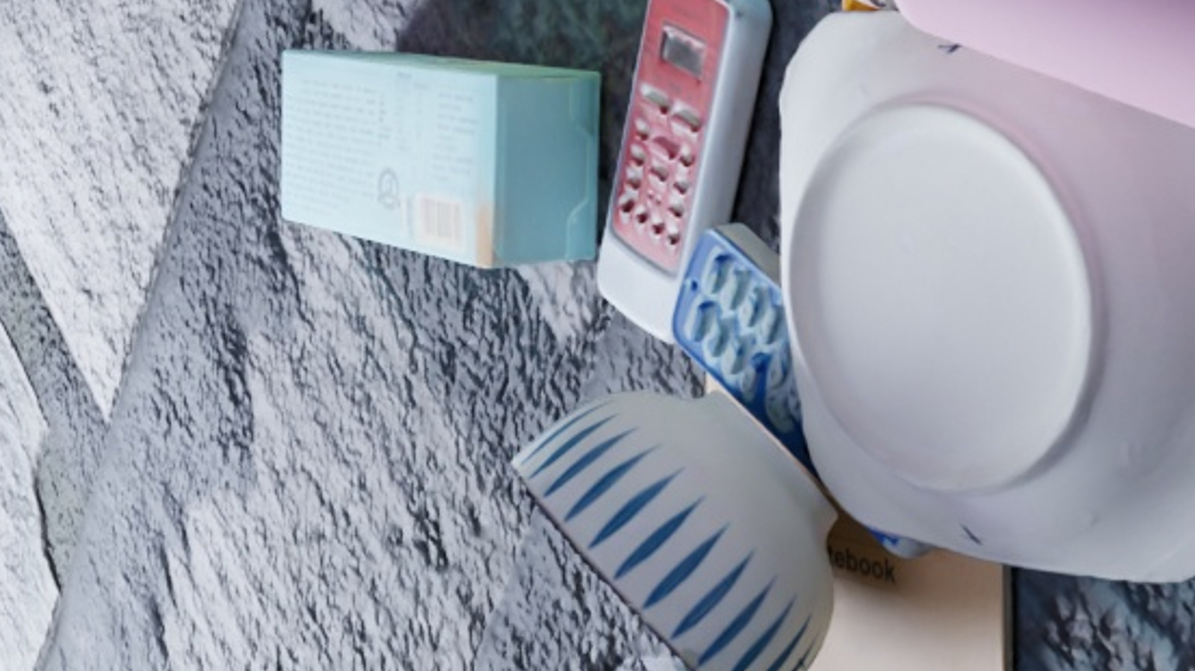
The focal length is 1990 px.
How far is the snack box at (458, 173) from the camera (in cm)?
81.1
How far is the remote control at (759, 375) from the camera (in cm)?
64.6
